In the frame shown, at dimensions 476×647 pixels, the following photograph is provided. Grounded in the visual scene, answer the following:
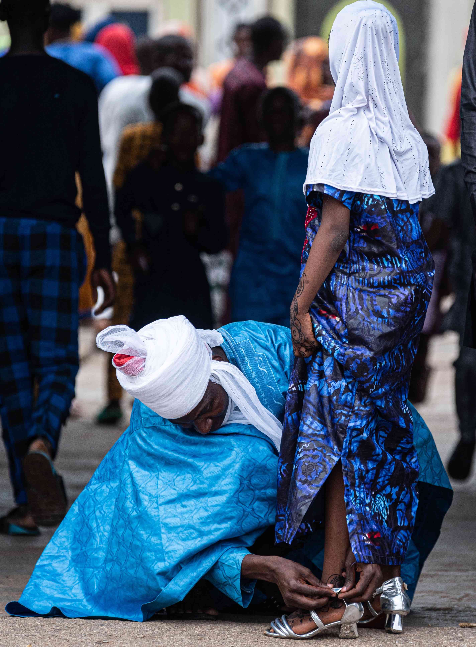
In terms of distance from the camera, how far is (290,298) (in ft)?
35.9

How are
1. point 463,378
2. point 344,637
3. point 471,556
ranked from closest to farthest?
point 344,637, point 471,556, point 463,378

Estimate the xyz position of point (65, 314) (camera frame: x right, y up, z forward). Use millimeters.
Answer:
(-649, 33, 8008)

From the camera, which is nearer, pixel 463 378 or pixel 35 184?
pixel 35 184

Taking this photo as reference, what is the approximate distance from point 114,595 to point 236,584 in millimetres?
464

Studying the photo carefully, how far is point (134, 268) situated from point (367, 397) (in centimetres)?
556

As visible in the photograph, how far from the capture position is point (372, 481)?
5750 mm

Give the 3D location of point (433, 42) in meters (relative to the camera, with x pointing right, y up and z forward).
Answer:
(2.49, 3.57, 27.02)

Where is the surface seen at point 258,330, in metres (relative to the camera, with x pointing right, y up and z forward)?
(0.07, -0.02, 6.68)

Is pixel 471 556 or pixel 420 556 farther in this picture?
pixel 471 556

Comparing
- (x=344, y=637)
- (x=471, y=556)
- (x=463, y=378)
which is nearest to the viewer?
(x=344, y=637)

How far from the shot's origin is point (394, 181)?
578 centimetres

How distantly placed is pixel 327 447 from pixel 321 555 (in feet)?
1.99

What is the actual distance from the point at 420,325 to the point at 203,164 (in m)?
11.7

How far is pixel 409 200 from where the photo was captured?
5.89 m

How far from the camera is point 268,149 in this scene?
11.1 metres

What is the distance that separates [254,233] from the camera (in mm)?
11062

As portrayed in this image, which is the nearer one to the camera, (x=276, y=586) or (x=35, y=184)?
(x=276, y=586)

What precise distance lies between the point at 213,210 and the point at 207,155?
863cm

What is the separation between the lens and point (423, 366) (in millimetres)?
12773

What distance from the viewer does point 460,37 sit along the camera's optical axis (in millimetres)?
26687

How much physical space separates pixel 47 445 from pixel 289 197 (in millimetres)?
3521

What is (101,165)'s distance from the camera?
8383 mm
